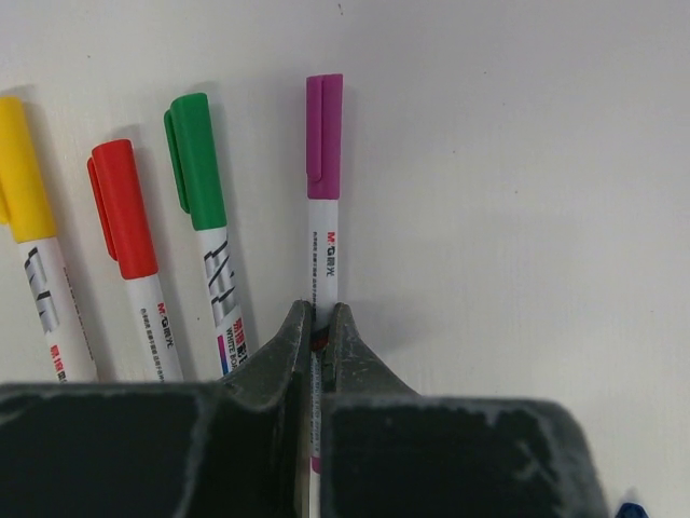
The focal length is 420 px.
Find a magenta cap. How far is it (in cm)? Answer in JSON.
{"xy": [325, 89], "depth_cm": 13.3}
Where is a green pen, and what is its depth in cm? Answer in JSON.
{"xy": [188, 118], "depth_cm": 12.9}
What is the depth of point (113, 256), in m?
0.132
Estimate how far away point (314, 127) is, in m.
0.134
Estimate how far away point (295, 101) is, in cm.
14.4
